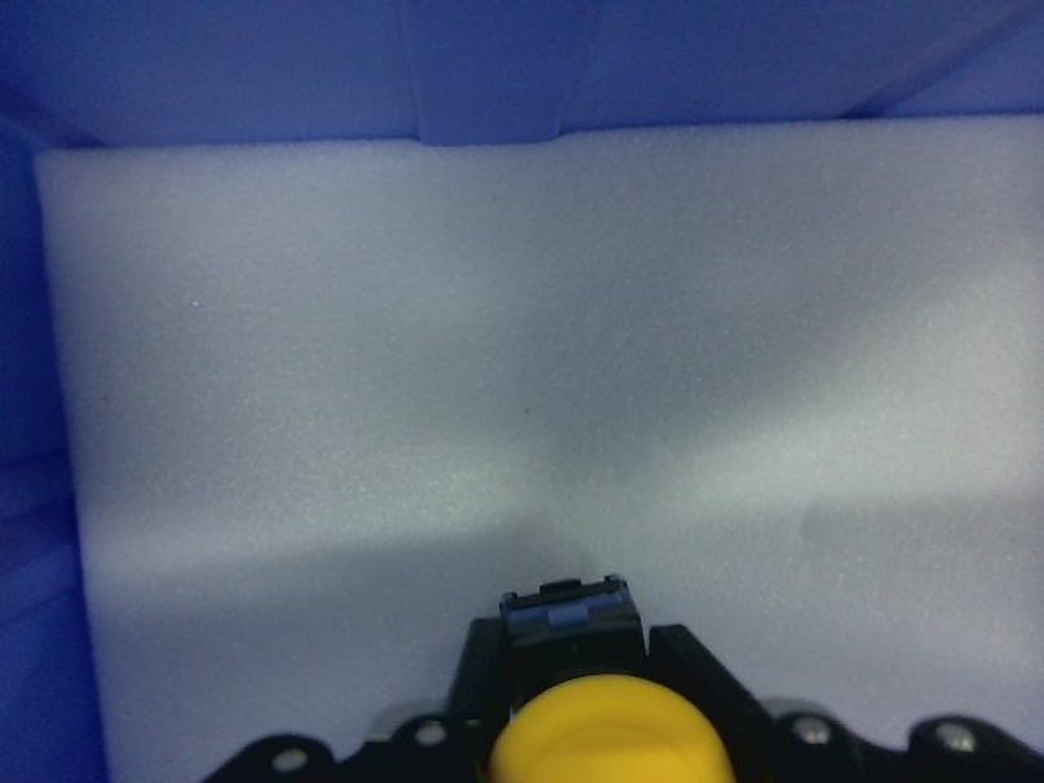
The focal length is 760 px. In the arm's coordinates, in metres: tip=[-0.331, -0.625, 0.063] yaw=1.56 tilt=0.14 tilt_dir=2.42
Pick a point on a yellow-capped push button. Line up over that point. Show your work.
Yellow-capped push button: at (607, 743)
Spot straight below the gripper: (559, 615)
Error right in the picture: about -0.004 m
Error up in the picture: about 0.007 m (as if seen from straight overhead; perspective puts the point's pixel below the landing spot)
Picture right, in the arm's axes = (cos(yaw), sin(yaw)) = (cos(1.56), sin(1.56)) = (0.011, 1.000)
Picture up, in the arm's axes = (-sin(yaw), cos(yaw)) = (-1.000, 0.011)
Move = error right * picture right + error up * picture up = -0.004 * (0.011, 1.000) + 0.007 * (-1.000, 0.011) = (-0.007, -0.004) m
Goal = tip + move = (-0.331, -0.625) + (-0.007, -0.004) = (-0.338, -0.629) m
Length of the move = sqrt((-0.007)^2 + (-0.004)^2) = 0.008 m
Lined up before moving (within 0.02 m)? 0.008 < 0.02, so yes
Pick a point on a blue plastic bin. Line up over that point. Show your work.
Blue plastic bin: at (488, 64)
Spot straight below the gripper: (559, 615)
Error right in the picture: about -0.016 m
Error up in the picture: about 0.119 m
Picture right, in the arm's axes = (cos(yaw), sin(yaw)) = (cos(1.56), sin(1.56)) = (0.011, 1.000)
Picture up, in the arm's axes = (-sin(yaw), cos(yaw)) = (-1.000, 0.011)
Move = error right * picture right + error up * picture up = -0.016 * (0.011, 1.000) + 0.119 * (-1.000, 0.011) = (-0.119, -0.015) m
Goal = tip + move = (-0.331, -0.625) + (-0.119, -0.015) = (-0.450, -0.640) m
Length of the move = sqrt((-0.119)^2 + (-0.015)^2) = 0.120 m
Lined up before moving (within 0.02 m)? 0.120 >= 0.02, so no
